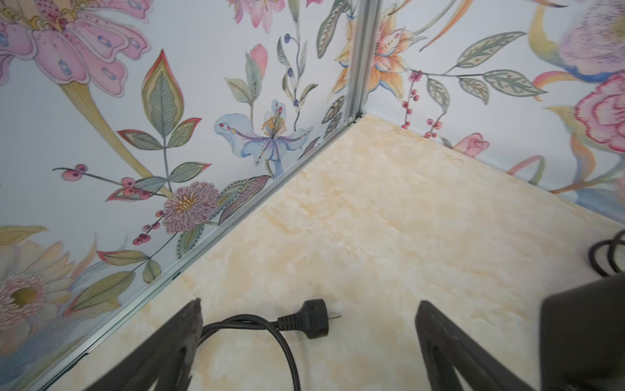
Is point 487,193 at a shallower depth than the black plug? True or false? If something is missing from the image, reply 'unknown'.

false

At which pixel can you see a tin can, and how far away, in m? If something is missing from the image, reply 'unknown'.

unknown

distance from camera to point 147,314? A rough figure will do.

0.28 metres

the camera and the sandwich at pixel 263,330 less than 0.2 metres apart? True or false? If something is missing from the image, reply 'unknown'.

unknown

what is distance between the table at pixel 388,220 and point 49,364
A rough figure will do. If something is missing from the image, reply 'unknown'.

0.46 metres

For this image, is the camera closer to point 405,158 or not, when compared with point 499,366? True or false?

false

